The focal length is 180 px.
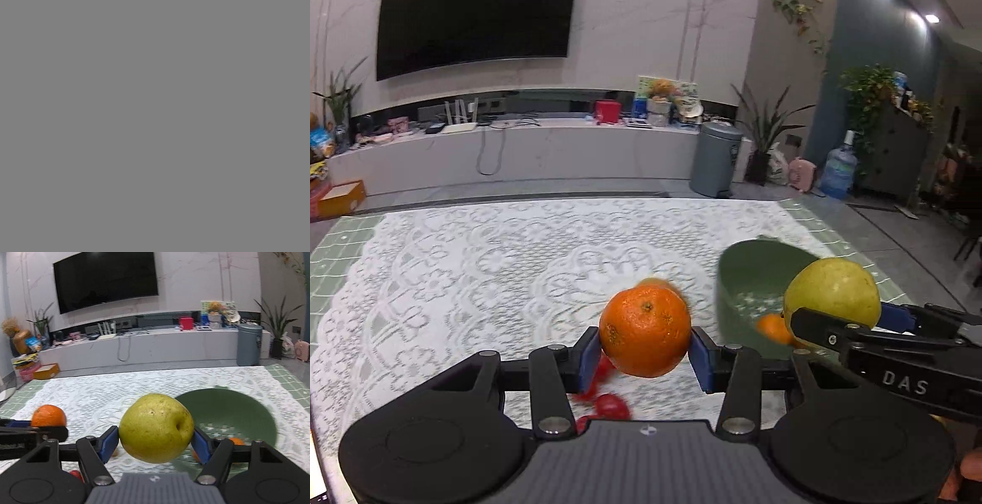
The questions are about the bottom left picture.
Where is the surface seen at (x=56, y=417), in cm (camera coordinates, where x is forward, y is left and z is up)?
(16.8, 10.7, -4.1)

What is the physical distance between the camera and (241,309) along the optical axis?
1752 millimetres

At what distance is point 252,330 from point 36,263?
2.765m

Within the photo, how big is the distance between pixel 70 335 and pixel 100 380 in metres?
1.805

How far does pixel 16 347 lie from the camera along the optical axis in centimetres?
190.5

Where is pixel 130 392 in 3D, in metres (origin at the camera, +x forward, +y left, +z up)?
(0.525, 0.074, -0.044)

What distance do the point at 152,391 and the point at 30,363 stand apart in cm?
208.7

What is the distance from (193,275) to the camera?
164.6 cm

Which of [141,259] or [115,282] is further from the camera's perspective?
[115,282]

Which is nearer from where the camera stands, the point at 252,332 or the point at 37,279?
the point at 252,332

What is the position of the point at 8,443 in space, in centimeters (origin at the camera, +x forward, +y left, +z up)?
(8.3, 10.1, -4.3)

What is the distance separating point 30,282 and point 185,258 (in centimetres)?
207.3

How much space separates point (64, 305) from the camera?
1810 millimetres

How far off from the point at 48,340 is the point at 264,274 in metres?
2.839

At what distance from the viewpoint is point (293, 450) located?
244 millimetres

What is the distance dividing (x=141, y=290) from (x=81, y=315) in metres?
0.802

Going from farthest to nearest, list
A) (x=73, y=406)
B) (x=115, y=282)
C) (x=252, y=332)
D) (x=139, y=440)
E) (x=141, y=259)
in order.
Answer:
(x=115, y=282) > (x=141, y=259) > (x=252, y=332) > (x=73, y=406) > (x=139, y=440)

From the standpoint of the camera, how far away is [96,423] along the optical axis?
0.406m

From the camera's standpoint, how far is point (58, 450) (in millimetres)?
73

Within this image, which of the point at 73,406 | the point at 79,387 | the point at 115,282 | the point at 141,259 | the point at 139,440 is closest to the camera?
the point at 139,440

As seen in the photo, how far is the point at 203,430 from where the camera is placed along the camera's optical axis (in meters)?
0.344

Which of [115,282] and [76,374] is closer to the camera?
[115,282]

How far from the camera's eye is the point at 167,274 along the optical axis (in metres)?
1.667
